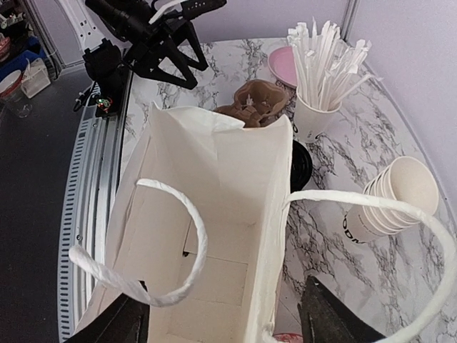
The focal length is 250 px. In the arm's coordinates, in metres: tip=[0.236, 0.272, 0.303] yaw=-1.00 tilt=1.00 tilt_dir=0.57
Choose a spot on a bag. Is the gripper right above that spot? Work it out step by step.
Bag: pixel (235, 217)
Going straight down, the gripper lands at: (225, 302)
Offset right in the image ≈ 0.018 m
Offset up in the image ≈ 0.128 m
Image right, in the arm's axes = (cos(yaw), sin(yaw)) = (cos(-1.00), sin(-1.00)) = (0.540, -0.841)
Image up, in the arm's axes = (-sin(yaw), cos(yaw)) = (0.841, 0.540)
Move = offset right × image right + offset up × image up = 0.018 × (0.540, -0.841) + 0.128 × (0.841, 0.540) = (0.117, 0.054) m
New position = tip + move = (0.236, 0.272) + (0.117, 0.054) = (0.353, 0.326) m
Distance to move = √(0.117² + 0.054²) = 0.129 m
Lined up (within 0.02 m)? 0.129 ≥ 0.02, so no
